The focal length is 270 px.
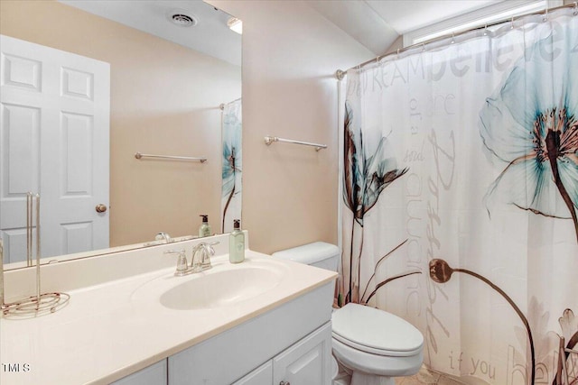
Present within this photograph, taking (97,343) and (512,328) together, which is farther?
(512,328)

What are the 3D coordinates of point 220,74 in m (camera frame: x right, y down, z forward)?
(-0.32, -0.55, 1.25)

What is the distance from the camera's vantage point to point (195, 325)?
0.66 m

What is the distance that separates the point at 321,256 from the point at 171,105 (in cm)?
113

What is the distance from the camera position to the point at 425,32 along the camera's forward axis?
81.8 inches

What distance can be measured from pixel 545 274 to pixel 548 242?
0.51ft

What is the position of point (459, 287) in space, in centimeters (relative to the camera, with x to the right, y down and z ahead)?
(93, 52, 148)

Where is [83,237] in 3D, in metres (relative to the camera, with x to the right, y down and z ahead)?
(-0.69, 0.15, 0.90)

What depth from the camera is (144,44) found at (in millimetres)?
1020

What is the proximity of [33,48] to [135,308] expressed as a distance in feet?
2.71

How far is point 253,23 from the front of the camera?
1406 millimetres

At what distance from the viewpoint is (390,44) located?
7.41ft

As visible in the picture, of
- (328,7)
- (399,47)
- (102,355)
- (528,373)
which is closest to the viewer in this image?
(102,355)

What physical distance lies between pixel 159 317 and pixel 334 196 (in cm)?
149

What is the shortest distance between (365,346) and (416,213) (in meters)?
0.80

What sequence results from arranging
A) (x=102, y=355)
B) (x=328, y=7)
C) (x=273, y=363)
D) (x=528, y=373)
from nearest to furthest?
(x=102, y=355) < (x=273, y=363) < (x=528, y=373) < (x=328, y=7)

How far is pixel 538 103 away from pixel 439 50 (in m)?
0.56

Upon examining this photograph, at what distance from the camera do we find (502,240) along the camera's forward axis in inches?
53.1

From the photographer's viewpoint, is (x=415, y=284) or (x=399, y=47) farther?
(x=399, y=47)

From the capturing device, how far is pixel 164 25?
3.53 feet

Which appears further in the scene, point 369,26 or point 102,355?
point 369,26

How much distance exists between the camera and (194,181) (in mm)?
1183

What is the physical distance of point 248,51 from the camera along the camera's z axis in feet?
4.55
